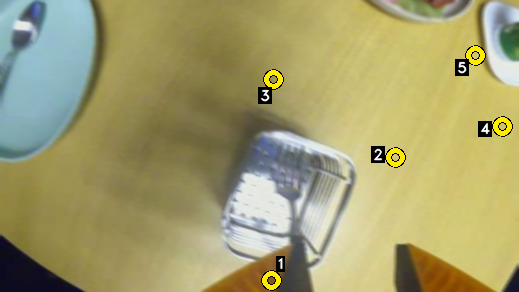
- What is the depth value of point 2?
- Roughly 12.4 in
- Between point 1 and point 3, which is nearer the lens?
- Point 1
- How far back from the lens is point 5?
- Roughly 12.9 in
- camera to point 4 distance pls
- Roughly 13.0 in
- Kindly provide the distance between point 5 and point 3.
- Roughly 10.5 in
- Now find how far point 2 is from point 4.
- Roughly 6.9 in
